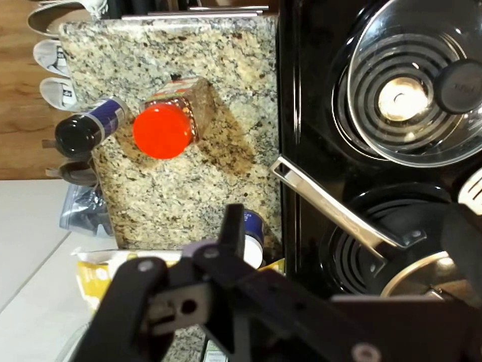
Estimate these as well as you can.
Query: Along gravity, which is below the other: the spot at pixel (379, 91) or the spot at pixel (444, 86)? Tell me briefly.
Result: The spot at pixel (379, 91) is lower.
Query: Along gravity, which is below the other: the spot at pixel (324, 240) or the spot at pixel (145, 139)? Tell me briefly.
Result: It's the spot at pixel (324, 240).
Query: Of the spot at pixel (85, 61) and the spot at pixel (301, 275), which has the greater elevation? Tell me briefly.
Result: The spot at pixel (301, 275) is higher.
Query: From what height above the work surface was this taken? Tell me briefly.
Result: It's 19.8 inches up.
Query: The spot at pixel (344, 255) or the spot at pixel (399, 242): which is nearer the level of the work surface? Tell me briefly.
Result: It's the spot at pixel (344, 255).
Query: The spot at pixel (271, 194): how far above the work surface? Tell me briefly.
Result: It's 0.0 inches up.
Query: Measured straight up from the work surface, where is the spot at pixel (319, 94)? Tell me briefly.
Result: Its height is 2.2 inches.
